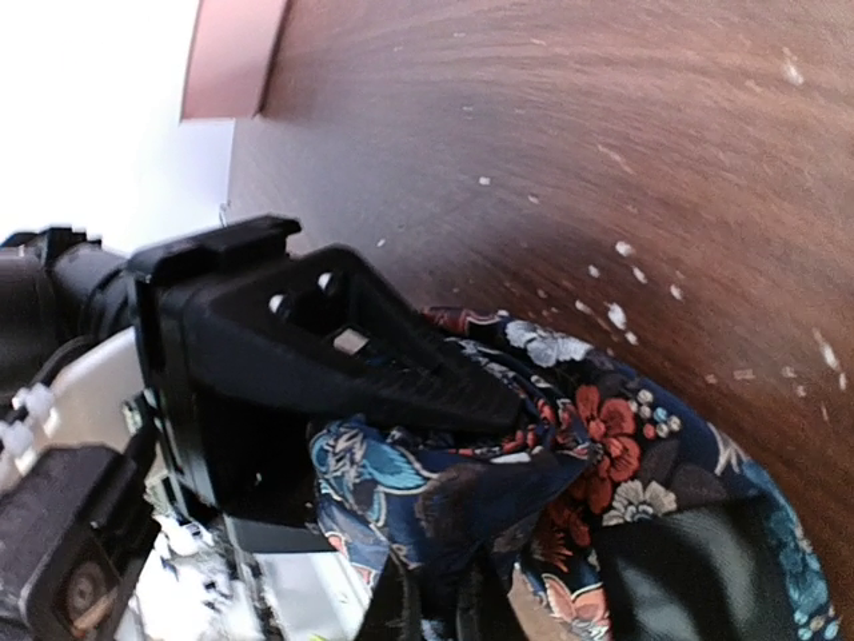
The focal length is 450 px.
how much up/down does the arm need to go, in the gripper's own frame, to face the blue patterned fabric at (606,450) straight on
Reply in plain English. Move 27 millimeters up.
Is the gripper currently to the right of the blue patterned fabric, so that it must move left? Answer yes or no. No
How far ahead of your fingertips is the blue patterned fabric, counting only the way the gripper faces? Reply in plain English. Looks like 5 millimeters.
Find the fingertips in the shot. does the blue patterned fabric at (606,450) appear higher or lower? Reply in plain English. In the shot, the blue patterned fabric at (606,450) appears higher than the fingertips.
